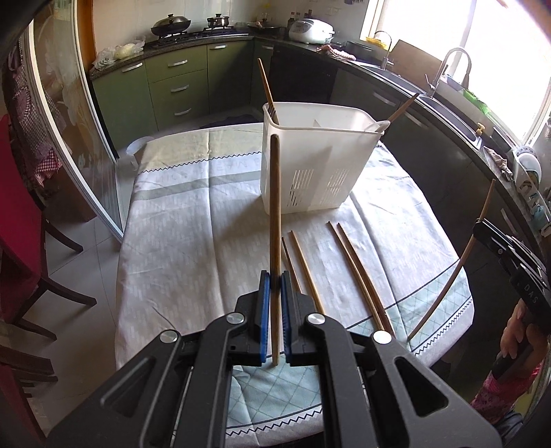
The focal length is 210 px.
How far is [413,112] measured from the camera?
679 mm

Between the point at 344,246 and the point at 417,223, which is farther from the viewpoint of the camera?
the point at 417,223

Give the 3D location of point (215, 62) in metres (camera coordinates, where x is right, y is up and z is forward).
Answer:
(-0.453, 1.265, 1.236)

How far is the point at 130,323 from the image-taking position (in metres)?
0.212

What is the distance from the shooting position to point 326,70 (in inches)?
36.46

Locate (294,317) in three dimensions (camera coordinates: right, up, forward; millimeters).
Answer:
(8, -37, 80)

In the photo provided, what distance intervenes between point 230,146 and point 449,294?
1.729ft

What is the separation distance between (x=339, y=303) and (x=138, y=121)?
70.18 inches

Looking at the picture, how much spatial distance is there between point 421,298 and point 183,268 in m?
0.371

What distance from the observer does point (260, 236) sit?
1.006ft

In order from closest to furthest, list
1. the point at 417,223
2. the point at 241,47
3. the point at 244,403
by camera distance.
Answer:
1. the point at 244,403
2. the point at 417,223
3. the point at 241,47

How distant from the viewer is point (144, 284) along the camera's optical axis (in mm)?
245

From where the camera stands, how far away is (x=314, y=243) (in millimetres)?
310

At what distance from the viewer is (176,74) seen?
3.766ft

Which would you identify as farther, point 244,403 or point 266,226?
point 266,226

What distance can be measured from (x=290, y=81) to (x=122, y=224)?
1.411m

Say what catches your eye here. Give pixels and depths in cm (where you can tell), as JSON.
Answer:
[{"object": "white plastic utensil holder", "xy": [317, 162], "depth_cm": 24.4}, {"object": "upright wooden chopstick", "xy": [275, 221]}, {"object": "pale patterned tablecloth", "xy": [179, 248], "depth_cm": 28.2}, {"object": "table", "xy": [193, 221], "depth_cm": 30.8}]

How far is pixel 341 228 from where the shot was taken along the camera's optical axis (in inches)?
12.96
